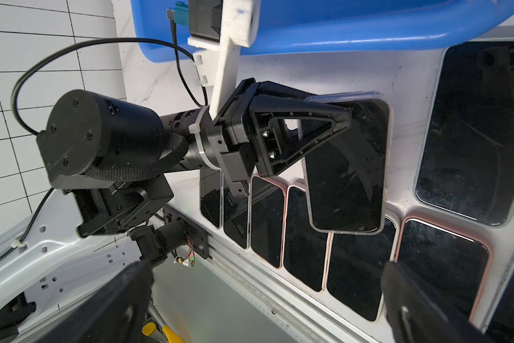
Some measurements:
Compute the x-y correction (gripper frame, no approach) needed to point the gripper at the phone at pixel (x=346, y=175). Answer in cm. 8.0 cm to the right / 6.0 cm down
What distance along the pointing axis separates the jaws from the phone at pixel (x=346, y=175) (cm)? 15.1 cm
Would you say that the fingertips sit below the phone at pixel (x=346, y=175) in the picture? yes
